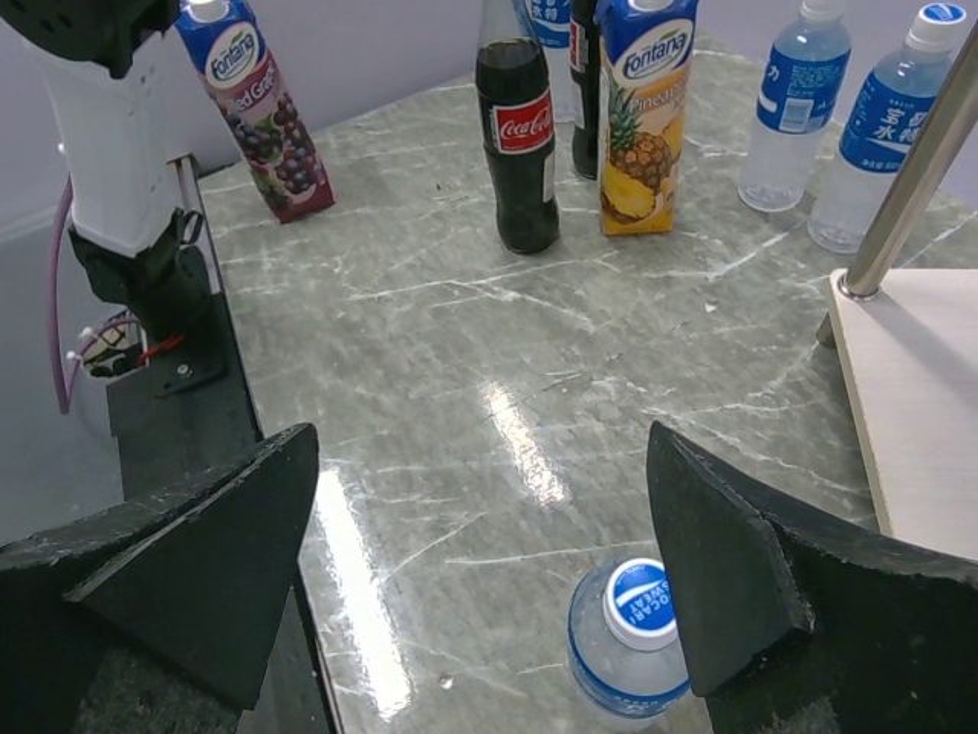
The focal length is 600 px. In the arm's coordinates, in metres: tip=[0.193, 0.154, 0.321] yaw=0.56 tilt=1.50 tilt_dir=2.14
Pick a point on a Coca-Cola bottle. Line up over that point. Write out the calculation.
Coca-Cola bottle: pixel (511, 68)
Going straight down, the gripper lands at: (552, 661)
Gap right in the image ≈ -0.002 m
Gap up in the image ≈ 0.386 m
Image right, in the arm's axes = (cos(yaw), sin(yaw)) = (cos(0.56), sin(0.56)) = (0.847, 0.531)
Image up, in the arm's axes = (-sin(yaw), cos(yaw)) = (-0.531, 0.847)
Move = gap right × image right + gap up × image up = -0.002 × (0.847, 0.531) + 0.386 × (-0.531, 0.847) = (-0.207, 0.326) m
Goal = tip + move = (0.193, 0.154) + (-0.207, 0.326) = (-0.014, 0.480) m
Length of the move = √((-0.207)² + 0.326²) = 0.386 m
Lined up already (within 0.02 m)? 0.386 ≥ 0.02, so no
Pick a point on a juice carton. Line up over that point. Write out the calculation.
Juice carton: pixel (647, 34)
Going straight down, the gripper lands at: (552, 661)
Gap right in the image ≈ 0.102 m
Gap up in the image ≈ 0.393 m
Image right, in the arm's axes = (cos(yaw), sin(yaw)) = (cos(0.56), sin(0.56)) = (0.847, 0.531)
Image up, in the arm's axes = (-sin(yaw), cos(yaw)) = (-0.531, 0.847)
Move = gap right × image right + gap up × image up = 0.102 × (0.847, 0.531) + 0.393 × (-0.531, 0.847) = (-0.122, 0.387) m
Goal = tip + move = (0.193, 0.154) + (-0.122, 0.387) = (0.071, 0.541) m
Length of the move = √((-0.122)² + 0.387²) = 0.406 m
Lined up already (within 0.02 m)? 0.406 ≥ 0.02, so no
